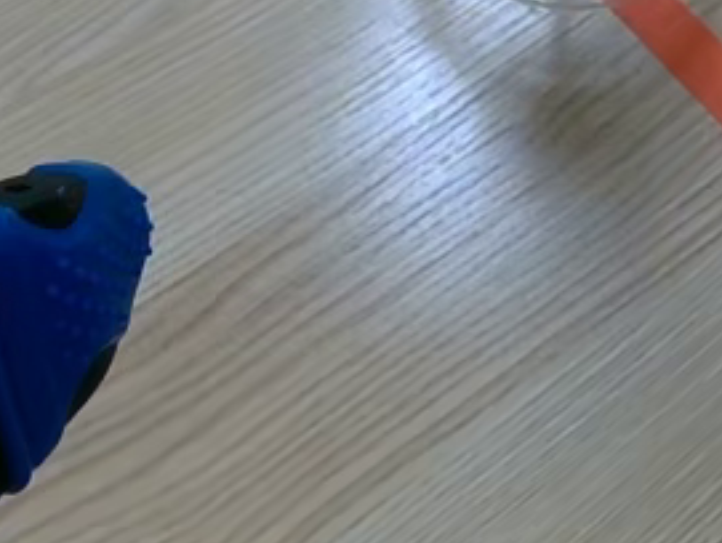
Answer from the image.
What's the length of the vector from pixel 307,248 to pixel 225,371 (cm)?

3.9

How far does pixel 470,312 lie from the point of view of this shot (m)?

0.284

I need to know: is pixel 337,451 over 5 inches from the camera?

Yes

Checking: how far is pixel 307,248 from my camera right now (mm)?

293

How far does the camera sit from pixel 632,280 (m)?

0.284

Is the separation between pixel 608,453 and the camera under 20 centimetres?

No

